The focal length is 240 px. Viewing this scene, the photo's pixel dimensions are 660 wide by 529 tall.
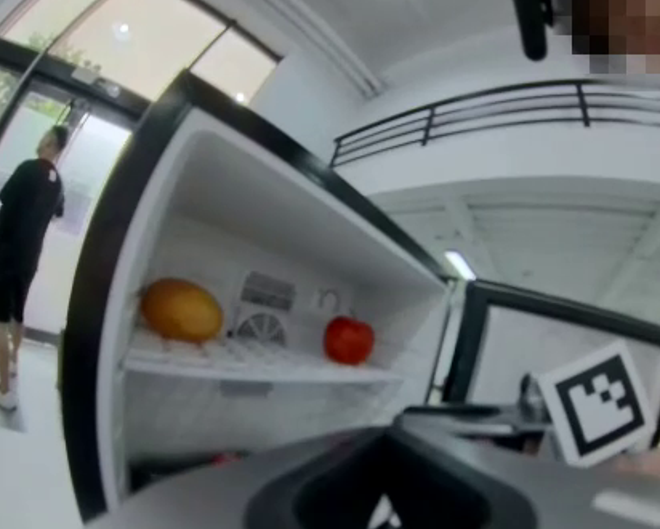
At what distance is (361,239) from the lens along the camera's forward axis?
0.25 meters

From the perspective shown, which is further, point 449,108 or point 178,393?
point 449,108

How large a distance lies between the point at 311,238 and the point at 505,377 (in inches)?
12.85

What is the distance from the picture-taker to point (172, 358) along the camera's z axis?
17.2 centimetres

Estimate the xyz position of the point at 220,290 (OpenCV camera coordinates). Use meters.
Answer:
(-0.157, 0.034, 0.339)

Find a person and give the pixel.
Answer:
(28, 242)

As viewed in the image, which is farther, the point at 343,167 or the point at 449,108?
the point at 343,167

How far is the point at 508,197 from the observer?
1923mm

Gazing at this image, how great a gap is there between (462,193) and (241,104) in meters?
2.08

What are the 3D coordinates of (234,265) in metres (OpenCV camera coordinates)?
(-0.139, -0.001, 0.353)

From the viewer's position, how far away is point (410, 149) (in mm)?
2316

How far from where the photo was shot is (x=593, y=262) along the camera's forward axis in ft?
6.27

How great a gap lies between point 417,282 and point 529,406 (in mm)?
237

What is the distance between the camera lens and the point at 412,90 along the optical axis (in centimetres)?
297.4

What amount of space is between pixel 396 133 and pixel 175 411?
311.4cm

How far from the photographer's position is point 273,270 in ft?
1.28

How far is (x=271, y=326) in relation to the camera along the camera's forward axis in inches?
14.81
